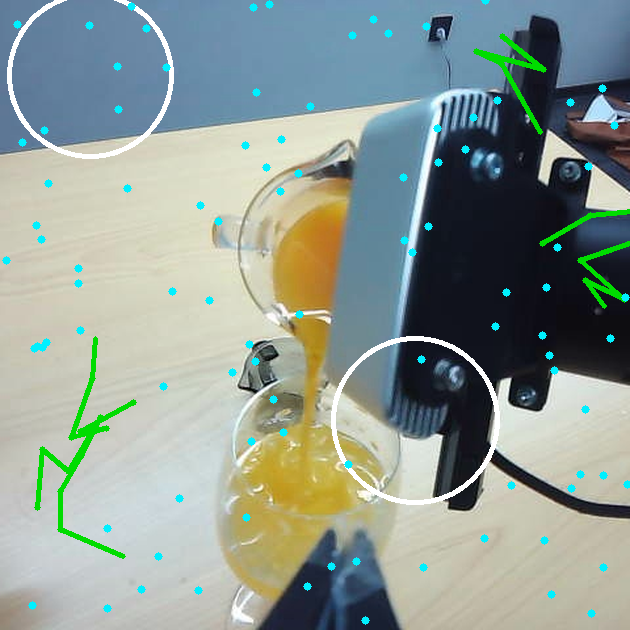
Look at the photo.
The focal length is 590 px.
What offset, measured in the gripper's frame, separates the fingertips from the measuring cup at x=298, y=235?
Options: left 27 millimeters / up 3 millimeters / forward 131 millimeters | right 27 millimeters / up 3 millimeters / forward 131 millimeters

left 27 millimeters / up 3 millimeters / forward 131 millimeters

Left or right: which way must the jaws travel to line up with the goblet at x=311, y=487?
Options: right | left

left

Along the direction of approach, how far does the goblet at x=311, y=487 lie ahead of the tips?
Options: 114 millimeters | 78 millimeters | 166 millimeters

114 millimeters

